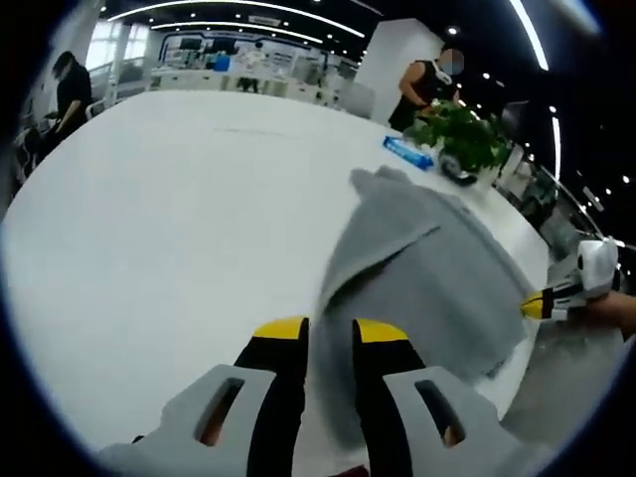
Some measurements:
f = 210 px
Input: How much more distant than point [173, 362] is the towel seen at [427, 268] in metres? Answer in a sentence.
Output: The towel seen at [427, 268] is farther by 0.126 m.
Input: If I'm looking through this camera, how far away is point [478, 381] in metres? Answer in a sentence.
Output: I'd say 0.120 m.
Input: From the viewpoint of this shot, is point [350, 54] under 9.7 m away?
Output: Yes.
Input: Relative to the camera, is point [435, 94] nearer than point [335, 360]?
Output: No.
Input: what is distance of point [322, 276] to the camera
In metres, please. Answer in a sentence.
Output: The camera is 0.169 m from point [322, 276].
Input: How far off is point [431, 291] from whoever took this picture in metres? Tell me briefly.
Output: Somewhere near 0.184 m.
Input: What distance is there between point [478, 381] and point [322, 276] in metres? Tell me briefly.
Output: About 0.185 m apart.
